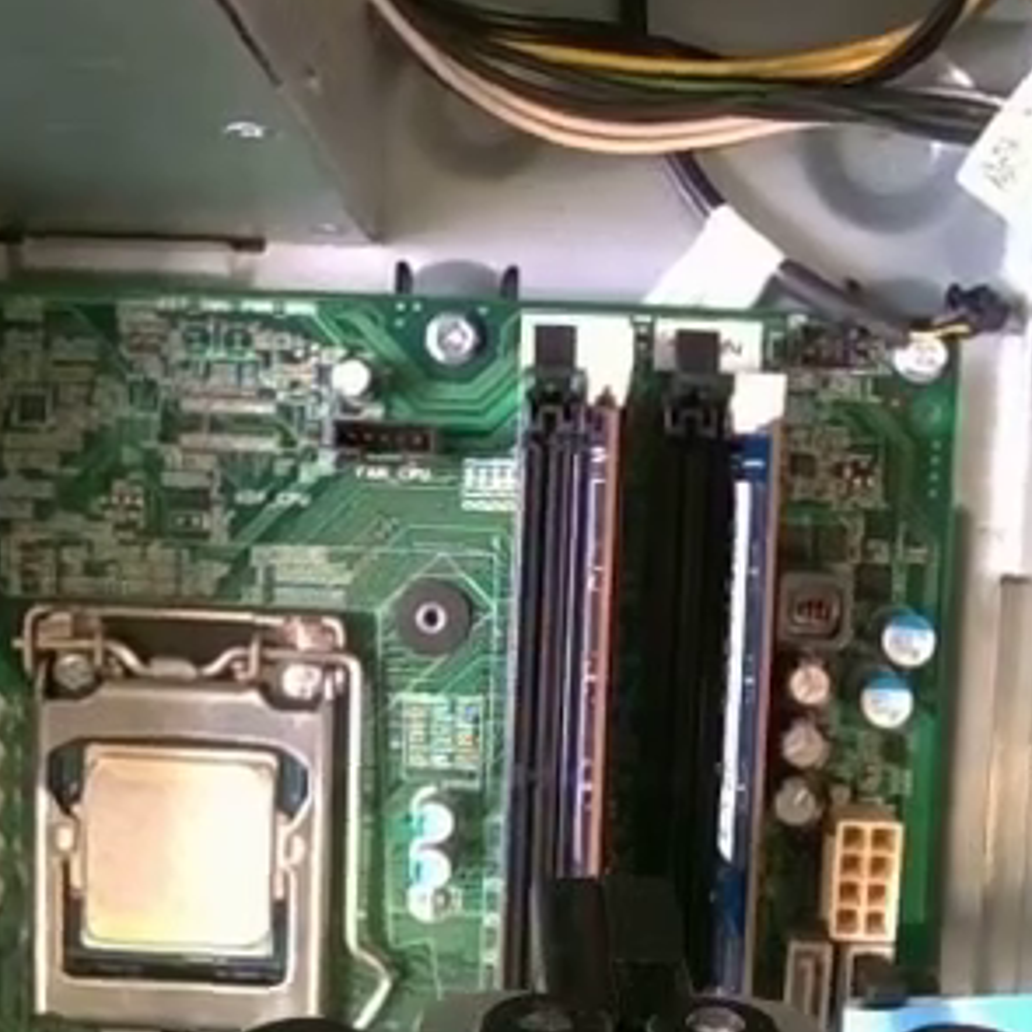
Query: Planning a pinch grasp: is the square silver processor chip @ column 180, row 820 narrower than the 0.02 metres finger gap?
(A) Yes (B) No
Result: (B)
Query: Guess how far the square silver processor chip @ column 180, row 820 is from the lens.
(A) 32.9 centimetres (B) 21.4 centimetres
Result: (B)
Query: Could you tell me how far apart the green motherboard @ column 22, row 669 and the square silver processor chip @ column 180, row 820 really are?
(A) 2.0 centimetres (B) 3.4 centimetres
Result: (B)
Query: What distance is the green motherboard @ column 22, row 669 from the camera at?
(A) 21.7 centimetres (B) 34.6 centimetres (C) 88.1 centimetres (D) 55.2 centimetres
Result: (A)
